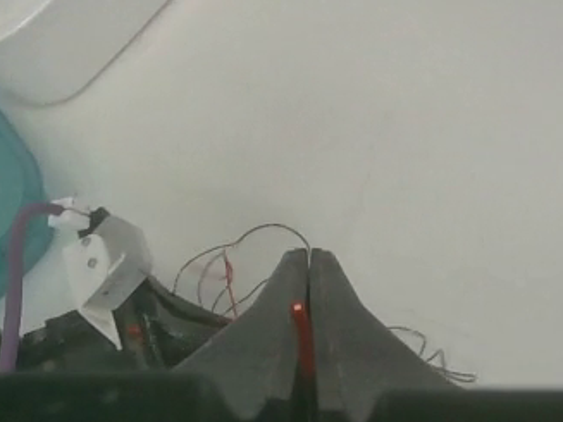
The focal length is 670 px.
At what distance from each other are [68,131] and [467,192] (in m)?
0.453

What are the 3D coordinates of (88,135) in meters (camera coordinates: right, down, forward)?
(-0.217, -0.086, 0.765)

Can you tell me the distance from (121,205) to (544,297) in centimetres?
42.5

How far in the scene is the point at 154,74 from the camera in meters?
0.777

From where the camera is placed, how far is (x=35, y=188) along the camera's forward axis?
64.7cm

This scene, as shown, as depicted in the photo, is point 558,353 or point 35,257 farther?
point 35,257

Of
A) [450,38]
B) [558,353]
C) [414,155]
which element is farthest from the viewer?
[450,38]

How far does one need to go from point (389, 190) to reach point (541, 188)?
13.7 cm

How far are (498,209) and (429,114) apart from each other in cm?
12.2

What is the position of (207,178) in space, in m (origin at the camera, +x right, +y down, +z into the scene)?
(-0.076, -0.034, 0.695)

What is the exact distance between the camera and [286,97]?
2.336ft

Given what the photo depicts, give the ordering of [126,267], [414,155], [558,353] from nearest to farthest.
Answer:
[126,267] < [558,353] < [414,155]

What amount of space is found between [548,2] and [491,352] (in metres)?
0.370

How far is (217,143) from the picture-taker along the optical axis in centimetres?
71.1

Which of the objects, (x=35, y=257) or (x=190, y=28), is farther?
(x=190, y=28)

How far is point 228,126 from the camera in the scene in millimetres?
716

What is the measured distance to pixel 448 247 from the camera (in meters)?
0.593

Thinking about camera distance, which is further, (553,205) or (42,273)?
(42,273)

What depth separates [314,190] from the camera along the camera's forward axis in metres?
0.654

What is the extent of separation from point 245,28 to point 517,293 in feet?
1.397

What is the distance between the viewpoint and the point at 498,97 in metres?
0.643

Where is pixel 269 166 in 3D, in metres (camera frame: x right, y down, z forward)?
(-0.012, -0.046, 0.682)

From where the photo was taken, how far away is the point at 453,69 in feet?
2.199
